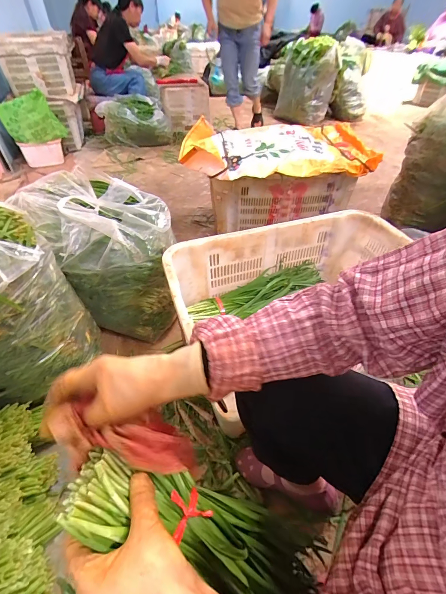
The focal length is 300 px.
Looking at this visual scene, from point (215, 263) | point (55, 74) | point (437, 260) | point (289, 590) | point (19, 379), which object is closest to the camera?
point (437, 260)

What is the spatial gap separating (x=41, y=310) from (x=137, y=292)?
26.9 centimetres

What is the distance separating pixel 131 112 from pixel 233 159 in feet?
4.36

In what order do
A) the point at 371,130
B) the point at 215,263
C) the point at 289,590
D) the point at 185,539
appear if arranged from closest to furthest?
the point at 185,539 < the point at 289,590 < the point at 215,263 < the point at 371,130

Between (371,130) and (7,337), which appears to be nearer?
(7,337)

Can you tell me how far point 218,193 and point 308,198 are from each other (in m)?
0.37

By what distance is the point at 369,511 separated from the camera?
0.35m

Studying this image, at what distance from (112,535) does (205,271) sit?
0.70 m

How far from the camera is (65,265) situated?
0.84 meters

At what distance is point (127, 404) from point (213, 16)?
2.53m

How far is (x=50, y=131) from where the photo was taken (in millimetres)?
1956

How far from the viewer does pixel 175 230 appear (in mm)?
1490

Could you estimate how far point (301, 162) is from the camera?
3.631 feet

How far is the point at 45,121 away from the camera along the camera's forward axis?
189.9 cm

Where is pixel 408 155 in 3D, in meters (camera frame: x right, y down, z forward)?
(0.790, -0.601, 1.263)

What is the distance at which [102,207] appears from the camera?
0.88 metres

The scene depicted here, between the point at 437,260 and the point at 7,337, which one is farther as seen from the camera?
the point at 7,337

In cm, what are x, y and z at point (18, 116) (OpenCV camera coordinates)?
(-124.6, -110.0, 180.8)

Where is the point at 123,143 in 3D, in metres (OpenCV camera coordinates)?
(-0.744, -1.150, 2.228)

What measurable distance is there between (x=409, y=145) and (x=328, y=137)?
343 mm

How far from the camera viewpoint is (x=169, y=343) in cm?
104.0

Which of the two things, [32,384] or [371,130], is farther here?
[371,130]

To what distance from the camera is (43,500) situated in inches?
25.34
